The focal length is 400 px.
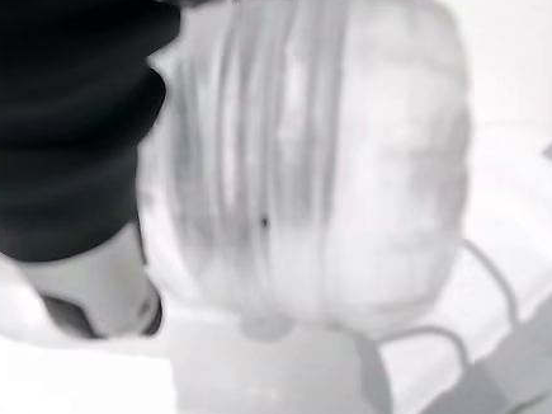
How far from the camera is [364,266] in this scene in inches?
3.73

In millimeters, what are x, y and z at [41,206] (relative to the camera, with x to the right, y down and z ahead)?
(-37, 0, 59)

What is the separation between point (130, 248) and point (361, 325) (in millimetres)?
60

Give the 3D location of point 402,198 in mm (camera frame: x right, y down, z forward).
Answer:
(26, -2, 89)

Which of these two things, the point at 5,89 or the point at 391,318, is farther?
the point at 391,318

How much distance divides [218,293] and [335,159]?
4.4cm

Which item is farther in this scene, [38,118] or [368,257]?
[368,257]

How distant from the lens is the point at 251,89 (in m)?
0.083

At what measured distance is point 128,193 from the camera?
73 millimetres

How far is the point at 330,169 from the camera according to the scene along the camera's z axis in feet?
0.280

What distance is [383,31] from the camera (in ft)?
0.269

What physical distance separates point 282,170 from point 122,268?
41mm

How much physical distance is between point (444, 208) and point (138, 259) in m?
0.069

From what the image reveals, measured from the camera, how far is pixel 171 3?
0.205 feet

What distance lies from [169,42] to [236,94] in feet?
0.082

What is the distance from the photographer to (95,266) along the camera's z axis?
76mm

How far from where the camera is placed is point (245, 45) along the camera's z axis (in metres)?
0.085

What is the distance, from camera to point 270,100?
3.27 inches

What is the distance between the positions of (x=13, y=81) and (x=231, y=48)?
0.163 feet

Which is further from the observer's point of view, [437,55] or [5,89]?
[437,55]

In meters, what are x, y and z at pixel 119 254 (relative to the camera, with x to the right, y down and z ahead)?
(-0.034, 0.010, 0.083)
